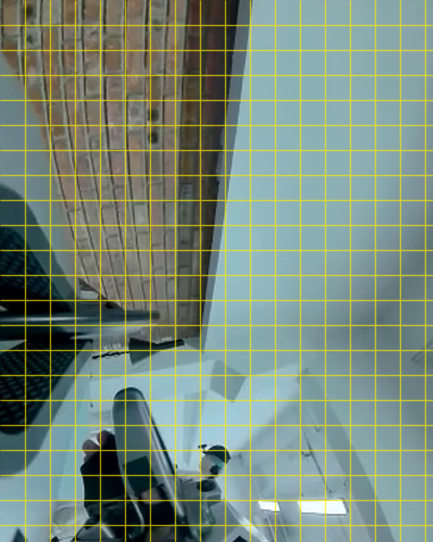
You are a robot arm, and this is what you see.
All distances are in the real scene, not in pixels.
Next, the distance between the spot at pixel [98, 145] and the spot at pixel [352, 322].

The direct distance between the spot at pixel [98, 145] and the spot at pixel [352, 322] works out to 1.94 meters.

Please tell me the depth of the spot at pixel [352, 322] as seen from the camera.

The spot at pixel [352, 322] sits 1.63 meters from the camera.

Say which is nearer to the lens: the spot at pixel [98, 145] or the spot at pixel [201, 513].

In the depth comparison of the spot at pixel [98, 145] and the spot at pixel [201, 513], the closer one is the spot at pixel [201, 513].

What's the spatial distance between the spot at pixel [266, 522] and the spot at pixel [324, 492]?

The distance of the spot at pixel [266, 522] from the spot at pixel [324, 492] is about 2.83 meters.

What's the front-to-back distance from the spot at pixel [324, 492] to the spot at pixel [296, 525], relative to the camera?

The spot at pixel [296, 525] is more remote from the camera than the spot at pixel [324, 492] by 0.32 meters.

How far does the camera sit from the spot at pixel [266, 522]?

The distance between the lens and the spot at pixel [266, 522] is 3.14 meters.

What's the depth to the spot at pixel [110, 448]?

In camera coordinates, the spot at pixel [110, 448] has a depth of 0.13 meters.

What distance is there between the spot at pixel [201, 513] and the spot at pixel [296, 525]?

The direct distance between the spot at pixel [201, 513] and the spot at pixel [296, 525] works out to 5.42 meters.

